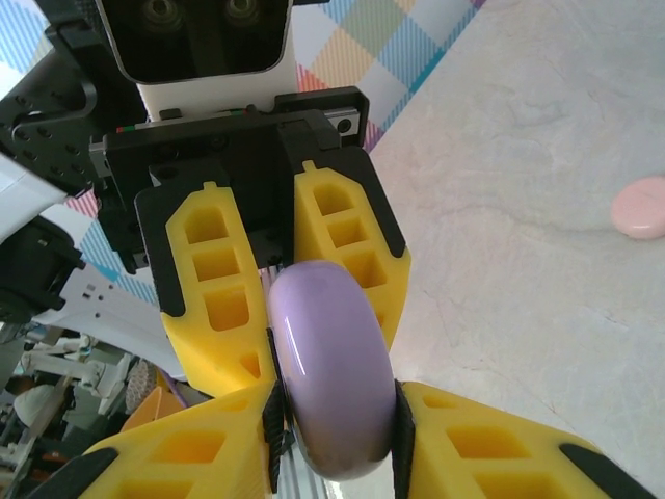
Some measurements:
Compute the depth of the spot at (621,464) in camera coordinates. 0.259 m
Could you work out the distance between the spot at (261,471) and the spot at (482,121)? 0.539 m
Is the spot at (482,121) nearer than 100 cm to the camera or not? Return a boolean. true
